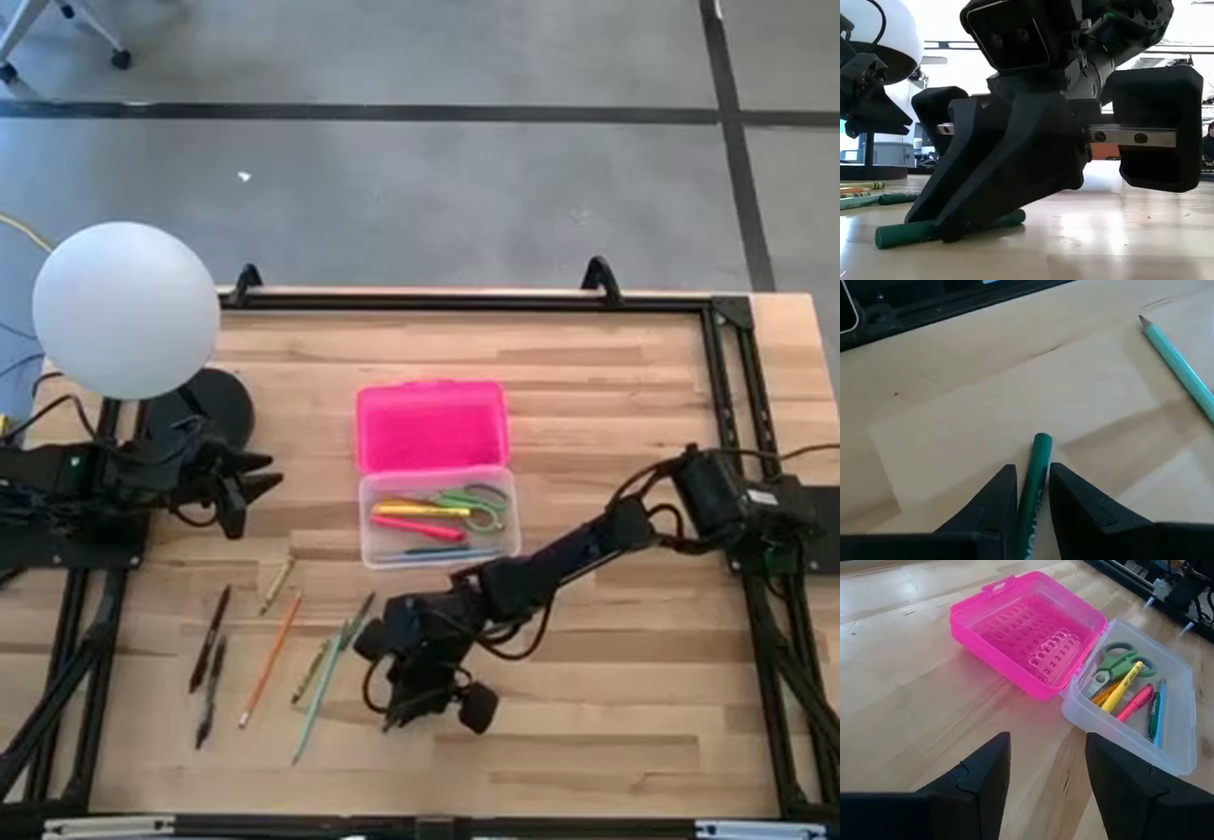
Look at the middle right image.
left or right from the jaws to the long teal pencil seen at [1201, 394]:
Right.
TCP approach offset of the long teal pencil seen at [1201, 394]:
0.041 m.
